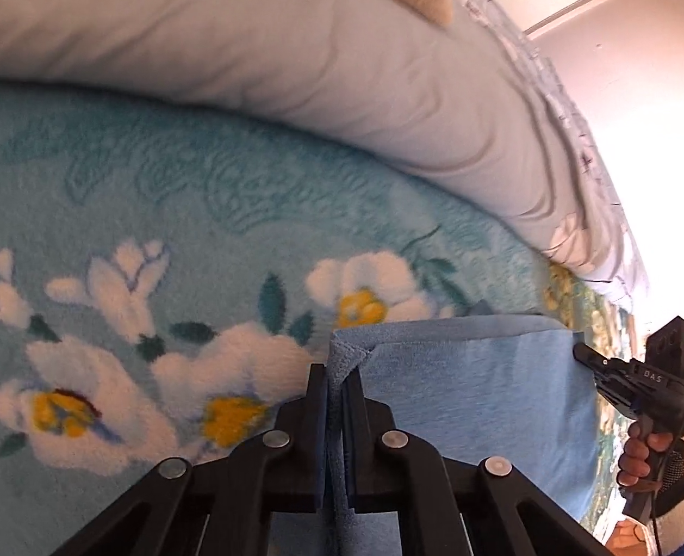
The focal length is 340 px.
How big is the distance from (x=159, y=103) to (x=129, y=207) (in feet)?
0.174

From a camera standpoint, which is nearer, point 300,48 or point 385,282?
point 300,48

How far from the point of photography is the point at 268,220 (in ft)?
0.455

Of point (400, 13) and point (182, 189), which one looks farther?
point (400, 13)

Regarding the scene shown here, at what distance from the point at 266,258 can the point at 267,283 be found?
11 mm

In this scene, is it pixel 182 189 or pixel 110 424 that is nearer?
pixel 110 424

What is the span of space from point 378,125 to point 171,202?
0.115 metres

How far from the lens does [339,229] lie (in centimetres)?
15.9

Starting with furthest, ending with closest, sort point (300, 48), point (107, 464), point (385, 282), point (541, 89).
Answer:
point (541, 89), point (385, 282), point (300, 48), point (107, 464)

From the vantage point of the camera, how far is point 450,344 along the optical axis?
0.173m

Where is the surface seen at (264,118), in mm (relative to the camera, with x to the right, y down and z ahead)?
(-38, -79, 149)

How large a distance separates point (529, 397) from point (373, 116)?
22.5 cm

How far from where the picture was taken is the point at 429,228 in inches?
7.81

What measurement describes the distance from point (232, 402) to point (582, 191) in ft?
1.459

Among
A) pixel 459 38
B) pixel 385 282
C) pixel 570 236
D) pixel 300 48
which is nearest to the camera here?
pixel 300 48

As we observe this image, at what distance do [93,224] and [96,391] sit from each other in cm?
5.9

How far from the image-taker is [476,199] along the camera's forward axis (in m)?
0.234

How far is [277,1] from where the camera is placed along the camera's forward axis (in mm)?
117

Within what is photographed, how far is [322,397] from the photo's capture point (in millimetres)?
100

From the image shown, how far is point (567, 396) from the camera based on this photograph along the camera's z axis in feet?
0.870

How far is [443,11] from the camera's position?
219mm

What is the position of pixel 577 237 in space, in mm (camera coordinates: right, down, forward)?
(287, -49, 330)

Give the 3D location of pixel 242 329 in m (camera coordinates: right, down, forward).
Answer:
(-0.038, 0.020, 0.122)
